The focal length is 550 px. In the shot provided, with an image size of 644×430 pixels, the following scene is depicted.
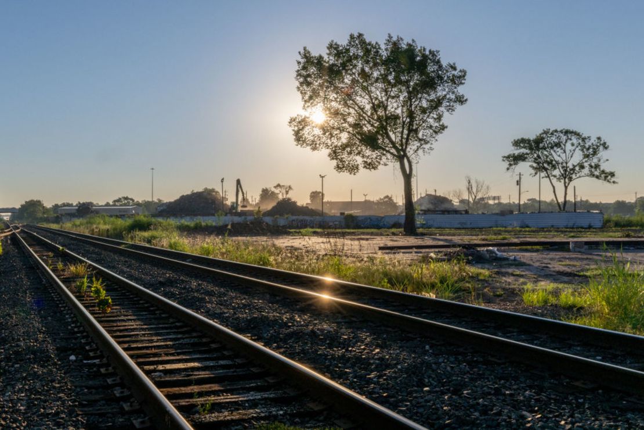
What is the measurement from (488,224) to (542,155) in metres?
20.2

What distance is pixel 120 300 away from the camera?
974 centimetres

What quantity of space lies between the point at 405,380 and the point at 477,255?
42.5 ft

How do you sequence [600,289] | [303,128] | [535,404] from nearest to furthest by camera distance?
[535,404] < [600,289] < [303,128]

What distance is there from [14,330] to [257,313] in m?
3.29

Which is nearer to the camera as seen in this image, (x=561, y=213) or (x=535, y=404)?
(x=535, y=404)

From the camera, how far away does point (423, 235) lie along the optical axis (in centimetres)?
3650

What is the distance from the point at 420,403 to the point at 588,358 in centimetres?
210

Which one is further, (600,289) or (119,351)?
(600,289)

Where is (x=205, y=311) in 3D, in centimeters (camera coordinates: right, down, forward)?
(-183, 151, 852)

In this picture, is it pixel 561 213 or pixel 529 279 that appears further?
pixel 561 213

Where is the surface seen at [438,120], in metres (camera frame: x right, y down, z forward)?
(8.24, -6.68, 38.62)

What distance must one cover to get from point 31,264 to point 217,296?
1096 centimetres

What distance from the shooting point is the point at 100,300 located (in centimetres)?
850

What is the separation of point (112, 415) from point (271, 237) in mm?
31127

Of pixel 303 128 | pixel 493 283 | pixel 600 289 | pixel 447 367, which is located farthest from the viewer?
pixel 303 128

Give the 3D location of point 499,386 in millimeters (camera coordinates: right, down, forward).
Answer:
(1497, 1443, 4605)

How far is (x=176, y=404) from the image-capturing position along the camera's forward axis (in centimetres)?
419

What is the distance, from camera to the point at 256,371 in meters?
5.00

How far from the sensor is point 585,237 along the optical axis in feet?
94.9

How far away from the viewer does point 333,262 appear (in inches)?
545

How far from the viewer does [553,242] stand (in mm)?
22391

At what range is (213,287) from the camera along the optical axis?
444 inches
